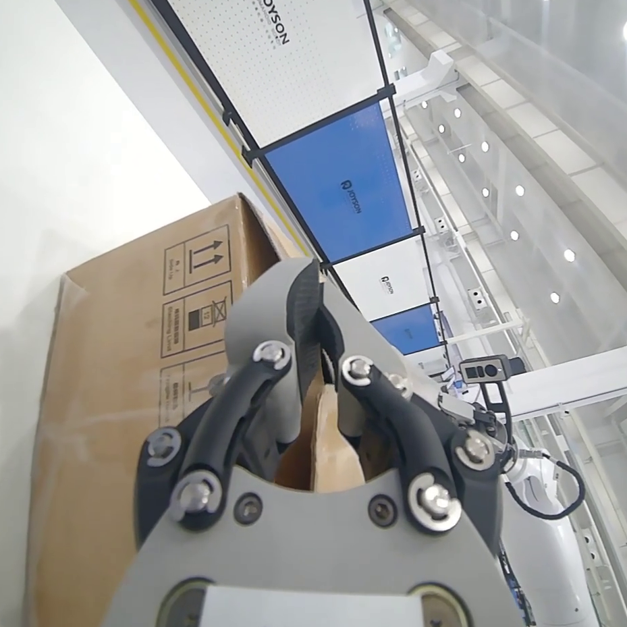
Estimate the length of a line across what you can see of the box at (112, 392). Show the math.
Actual size ≈ 22.3 cm
Opposite edges: (28, 552), (212, 206)
Apparent size = √((212 - 28)² + (552 - 206)²) = 392 px
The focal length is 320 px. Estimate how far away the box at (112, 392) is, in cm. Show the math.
Depth = focal length × actual size / apparent size = 320 × 22.3 / 392 = 18.2 cm
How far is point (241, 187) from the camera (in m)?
2.186
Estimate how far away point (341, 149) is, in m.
2.470
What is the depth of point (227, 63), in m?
1.967
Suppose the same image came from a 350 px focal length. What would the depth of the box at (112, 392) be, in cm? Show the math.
Depth = focal length × actual size / apparent size = 350 × 22.3 / 392 = 19.9 cm
